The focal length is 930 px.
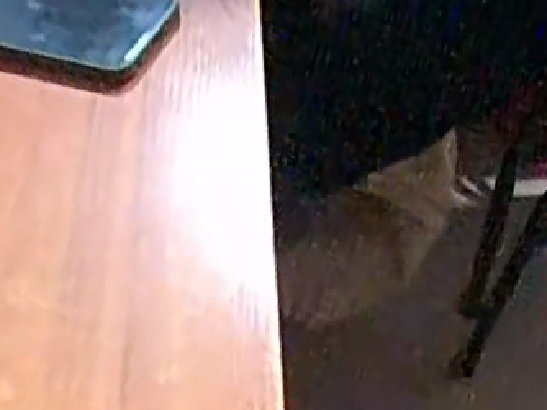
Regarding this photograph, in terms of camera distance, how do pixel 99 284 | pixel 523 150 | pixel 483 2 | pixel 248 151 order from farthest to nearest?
1. pixel 523 150
2. pixel 483 2
3. pixel 248 151
4. pixel 99 284

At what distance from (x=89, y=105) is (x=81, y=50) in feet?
0.13

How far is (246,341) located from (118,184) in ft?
0.39

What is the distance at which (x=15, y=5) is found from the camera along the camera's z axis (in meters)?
0.54

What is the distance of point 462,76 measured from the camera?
827 mm

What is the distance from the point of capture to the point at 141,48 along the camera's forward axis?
52.3 cm

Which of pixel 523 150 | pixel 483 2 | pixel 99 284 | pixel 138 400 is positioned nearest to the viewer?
pixel 138 400

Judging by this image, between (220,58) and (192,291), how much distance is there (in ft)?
0.53

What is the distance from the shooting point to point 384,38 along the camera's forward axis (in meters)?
0.82

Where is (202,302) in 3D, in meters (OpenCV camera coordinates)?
(-0.031, 0.042, 0.408)

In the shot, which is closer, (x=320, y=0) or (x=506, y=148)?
(x=320, y=0)

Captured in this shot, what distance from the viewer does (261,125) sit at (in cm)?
46.9

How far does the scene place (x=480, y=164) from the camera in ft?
3.01

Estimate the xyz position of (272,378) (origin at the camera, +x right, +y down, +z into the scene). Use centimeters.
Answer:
(0.0, 6.9, 37.6)

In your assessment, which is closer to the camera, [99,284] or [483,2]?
[99,284]

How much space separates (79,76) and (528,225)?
568mm

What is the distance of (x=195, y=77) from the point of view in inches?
20.45

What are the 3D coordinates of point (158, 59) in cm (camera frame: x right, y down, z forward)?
(-6.6, -8.2, 52.9)

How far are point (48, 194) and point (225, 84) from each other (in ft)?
0.37

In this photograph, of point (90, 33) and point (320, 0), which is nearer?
point (90, 33)

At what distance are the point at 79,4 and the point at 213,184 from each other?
6.41 inches

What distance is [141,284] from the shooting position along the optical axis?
0.42 metres

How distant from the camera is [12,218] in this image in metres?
0.45
